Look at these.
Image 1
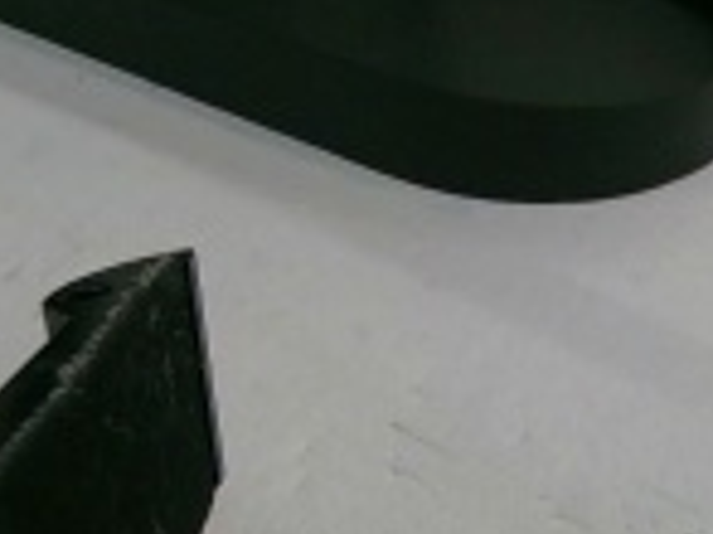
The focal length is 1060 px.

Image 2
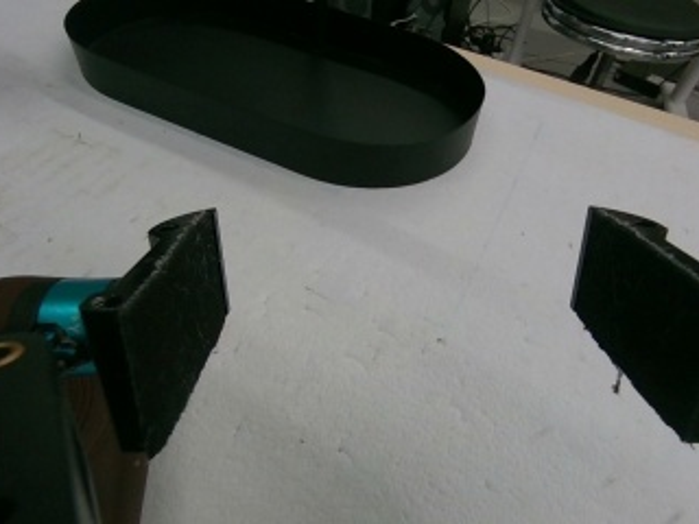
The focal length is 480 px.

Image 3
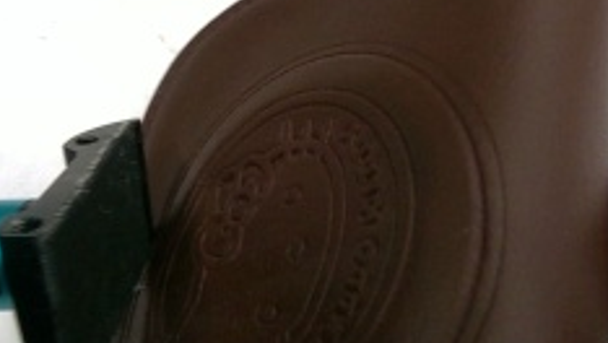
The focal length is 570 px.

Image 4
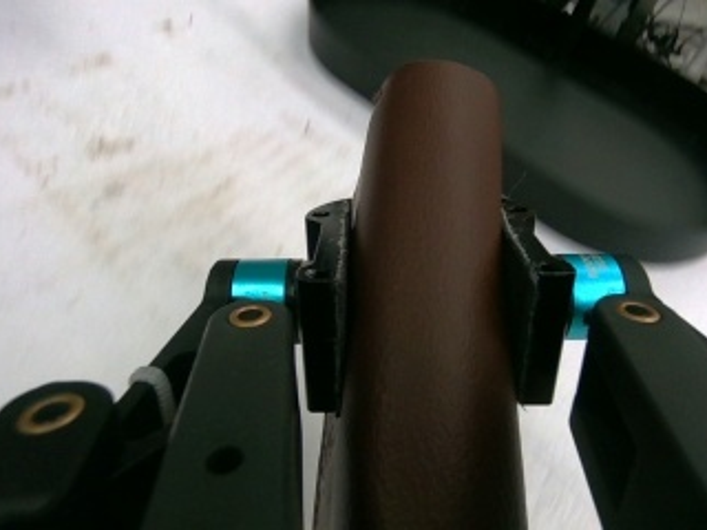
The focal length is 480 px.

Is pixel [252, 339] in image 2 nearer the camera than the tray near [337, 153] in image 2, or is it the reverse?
pixel [252, 339] in image 2
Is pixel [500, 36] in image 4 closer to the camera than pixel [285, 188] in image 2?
no
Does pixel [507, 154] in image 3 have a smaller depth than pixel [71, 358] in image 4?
yes
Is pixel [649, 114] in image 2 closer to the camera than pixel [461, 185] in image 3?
no
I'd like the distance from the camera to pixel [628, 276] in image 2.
9.3 cm
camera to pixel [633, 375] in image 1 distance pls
22.5 cm
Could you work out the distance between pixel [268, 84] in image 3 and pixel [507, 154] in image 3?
4.2 cm
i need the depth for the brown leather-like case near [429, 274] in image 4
8.8 cm
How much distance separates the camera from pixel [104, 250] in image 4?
20.8 cm
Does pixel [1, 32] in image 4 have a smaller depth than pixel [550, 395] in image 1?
no
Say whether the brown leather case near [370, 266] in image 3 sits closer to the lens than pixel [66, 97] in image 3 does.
yes
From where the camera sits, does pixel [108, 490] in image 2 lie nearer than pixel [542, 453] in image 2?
yes
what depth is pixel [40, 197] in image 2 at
24.7 cm
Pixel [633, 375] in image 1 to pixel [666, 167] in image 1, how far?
6.9 cm
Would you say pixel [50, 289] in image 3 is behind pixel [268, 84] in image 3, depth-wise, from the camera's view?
no
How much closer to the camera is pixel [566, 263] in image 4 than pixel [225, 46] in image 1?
20.3 cm
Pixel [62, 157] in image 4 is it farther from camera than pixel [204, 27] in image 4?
no
